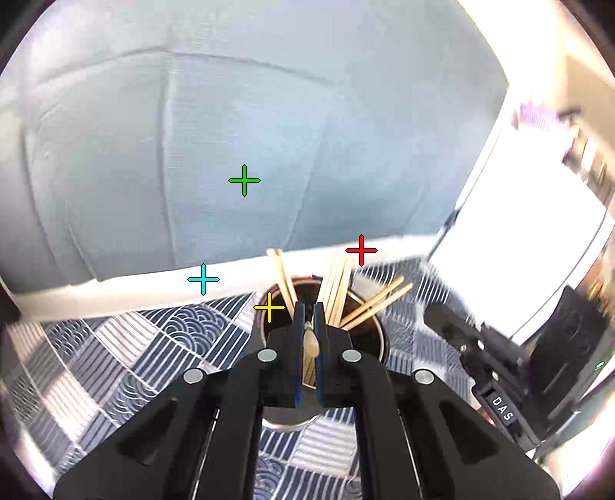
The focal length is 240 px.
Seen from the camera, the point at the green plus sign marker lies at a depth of 29 cm.
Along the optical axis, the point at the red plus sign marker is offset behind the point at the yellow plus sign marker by 37 cm.
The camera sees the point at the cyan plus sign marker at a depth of 36 cm.
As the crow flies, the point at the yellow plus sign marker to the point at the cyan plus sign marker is 23 cm.
